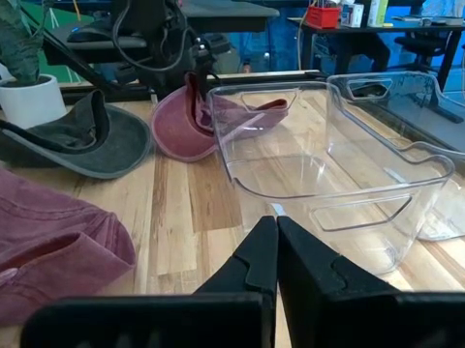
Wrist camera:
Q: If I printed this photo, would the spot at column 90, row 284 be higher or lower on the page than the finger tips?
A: Lower
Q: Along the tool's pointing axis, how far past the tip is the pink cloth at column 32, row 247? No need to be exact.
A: 11 cm
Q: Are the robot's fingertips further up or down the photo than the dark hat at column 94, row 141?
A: Down
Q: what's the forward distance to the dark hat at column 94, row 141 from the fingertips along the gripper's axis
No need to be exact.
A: 36 cm
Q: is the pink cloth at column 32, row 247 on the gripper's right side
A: No
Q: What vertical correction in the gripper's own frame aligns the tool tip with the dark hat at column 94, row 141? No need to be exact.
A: 6 cm down
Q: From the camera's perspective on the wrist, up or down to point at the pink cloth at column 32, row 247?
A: Down
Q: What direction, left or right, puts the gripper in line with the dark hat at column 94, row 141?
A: Left
